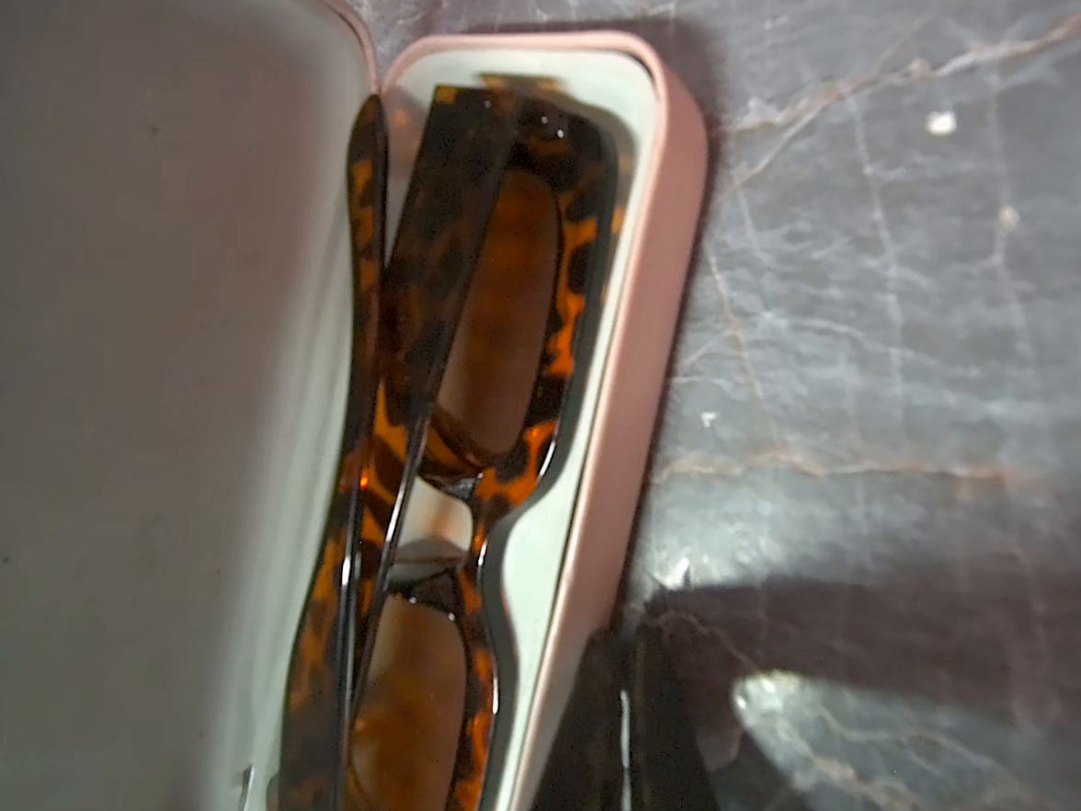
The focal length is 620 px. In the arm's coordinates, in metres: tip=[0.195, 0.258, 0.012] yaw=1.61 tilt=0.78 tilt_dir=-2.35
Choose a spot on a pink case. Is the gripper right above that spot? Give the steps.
Pink case: at (671, 210)
Where the gripper would land: (642, 661)
Error right in the image ≈ 0.011 m
Error up in the image ≈ 0.066 m
Image right, in the arm's axes = (cos(yaw), sin(yaw)) = (cos(1.61), sin(1.61)) = (-0.039, 0.999)
Image up, in the arm's axes = (-sin(yaw), cos(yaw)) = (-0.999, -0.039)
Move = error right × image right + error up × image up = 0.011 × (-0.039, 0.999) + 0.066 × (-0.999, -0.039) = (-0.066, 0.008) m
Target = tip + move = (0.195, 0.258) + (-0.066, 0.008) = (0.129, 0.266) m
Distance to move = √((-0.066)² + 0.008²) = 0.066 m
Lined up (within 0.02 m)? 0.066 ≥ 0.02, so no
